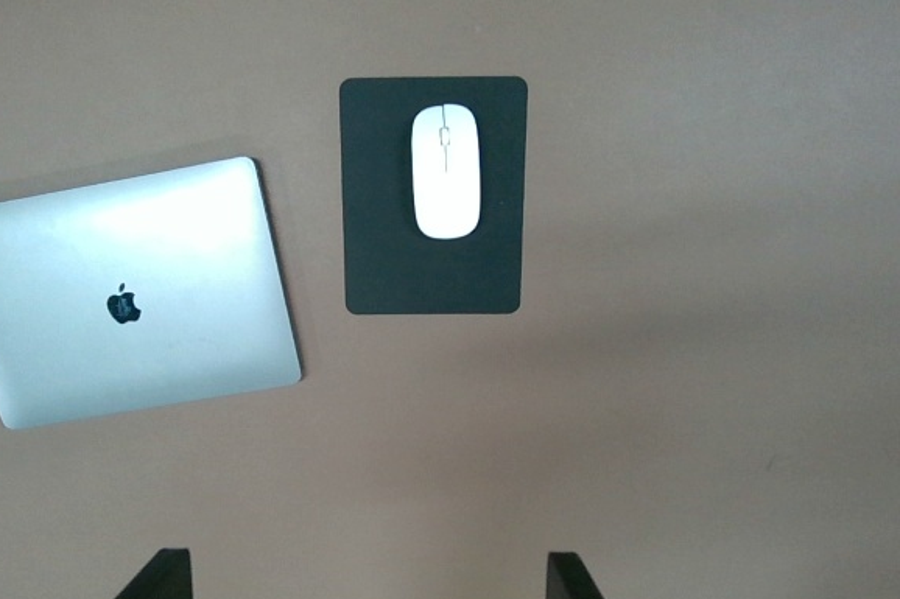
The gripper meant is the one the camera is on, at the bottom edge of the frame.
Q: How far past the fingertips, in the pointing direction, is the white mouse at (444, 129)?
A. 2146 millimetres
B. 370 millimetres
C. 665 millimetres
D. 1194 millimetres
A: B.
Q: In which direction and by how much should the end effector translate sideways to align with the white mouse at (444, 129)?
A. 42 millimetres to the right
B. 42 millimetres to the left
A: A.
